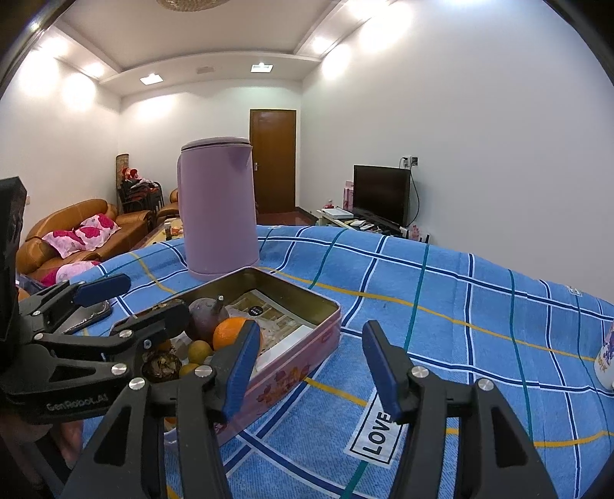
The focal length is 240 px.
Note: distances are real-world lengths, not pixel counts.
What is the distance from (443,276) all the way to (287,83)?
15.641 feet

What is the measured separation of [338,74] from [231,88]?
2146 millimetres

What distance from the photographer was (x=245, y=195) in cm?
35.5

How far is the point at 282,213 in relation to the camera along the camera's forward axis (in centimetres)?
432.9

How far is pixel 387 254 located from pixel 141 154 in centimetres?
465.9

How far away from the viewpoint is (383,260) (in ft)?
1.158

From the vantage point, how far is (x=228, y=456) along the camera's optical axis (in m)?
0.120

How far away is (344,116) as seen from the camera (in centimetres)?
242.7

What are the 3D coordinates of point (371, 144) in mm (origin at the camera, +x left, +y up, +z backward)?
(-608, 1181, -2061)

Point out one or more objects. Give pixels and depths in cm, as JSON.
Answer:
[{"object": "pink tin", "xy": [292, 369], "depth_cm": 17.5}]

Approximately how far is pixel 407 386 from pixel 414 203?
184.1cm

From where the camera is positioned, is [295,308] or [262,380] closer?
[262,380]

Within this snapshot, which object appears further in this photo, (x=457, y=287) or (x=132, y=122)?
(x=132, y=122)

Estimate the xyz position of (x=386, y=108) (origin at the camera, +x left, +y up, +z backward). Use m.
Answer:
(-0.697, 1.429, -1.732)

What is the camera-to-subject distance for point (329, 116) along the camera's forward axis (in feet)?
9.145

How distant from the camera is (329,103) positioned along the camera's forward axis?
274.0cm

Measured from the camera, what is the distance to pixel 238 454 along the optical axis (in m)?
0.123

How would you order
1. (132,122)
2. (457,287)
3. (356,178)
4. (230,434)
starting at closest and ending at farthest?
(230,434), (457,287), (356,178), (132,122)
